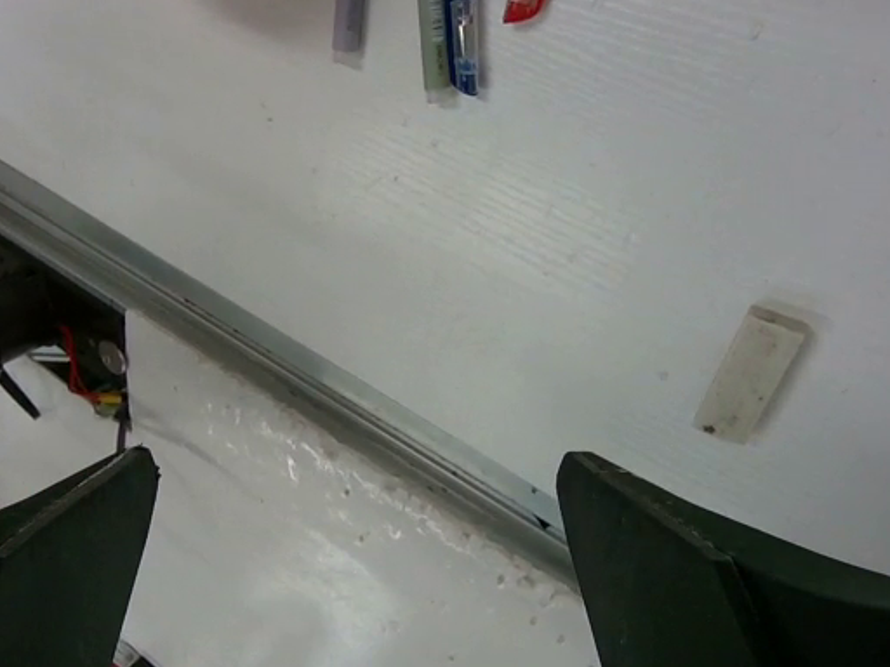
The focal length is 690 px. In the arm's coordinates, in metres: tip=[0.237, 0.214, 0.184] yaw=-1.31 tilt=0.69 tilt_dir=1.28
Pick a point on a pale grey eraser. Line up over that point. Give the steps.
Pale grey eraser: at (769, 341)
Going straight down, the gripper lands at: (611, 238)
Error right in the picture ≈ 0.065 m
Error up in the picture ≈ -0.024 m
Picture right, in the arm's axes = (cos(yaw), sin(yaw)) = (cos(-1.31), sin(-1.31)) = (0.258, -0.966)
Picture up, in the arm's axes = (-sin(yaw), cos(yaw)) = (0.966, 0.258)
Move = error right × picture right + error up × picture up = 0.065 × (0.258, -0.966) + (-0.024) × (0.966, 0.258) = (-0.006, -0.069) m
Target = tip + move = (0.237, 0.214) + (-0.006, -0.069) = (0.231, 0.145) m
Length of the move = √((-0.006)² + (-0.069)²) = 0.069 m
Lined up before moving (within 0.02 m)? 0.069 ≥ 0.02, so no
